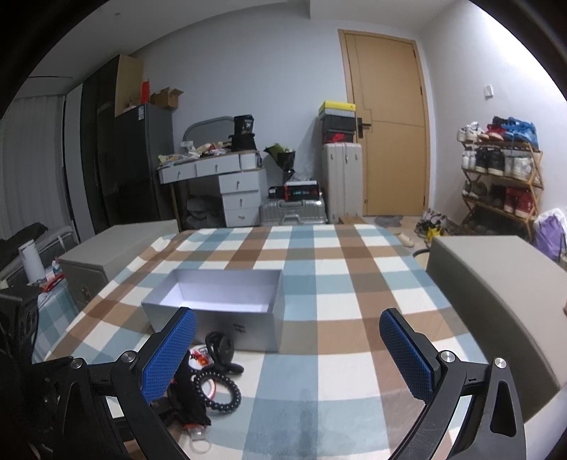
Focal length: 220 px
### How far away does the box located at column 220, row 311 sit from the point where this was shot in cm? Round it. Answer in JSON.
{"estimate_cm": 22}

### If I'm looking through this camera, how far away is point column 134, row 311 in cm? Round it. Answer in JSON.
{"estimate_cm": 31}

### So how far away from us is point column 336, row 405 in this picture in cm? Round it. Answer in JSON.
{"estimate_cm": 17}

### Which is closest to the camera between point column 237, row 287 and point column 368, row 190? Answer in JSON.
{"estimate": "point column 237, row 287"}

### Who's closer to the camera, point column 313, row 128 or point column 119, row 237? Answer in JSON.
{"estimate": "point column 119, row 237"}

### Compute the depth of point column 249, row 206 in camera coordinates. Measure in cm. Round it. Answer in JSON.
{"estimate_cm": 179}

### In the actual world, the box located at column 220, row 311 is how far from point column 237, row 287 in cm? Round it. Answer in JSON.
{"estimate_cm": 10}

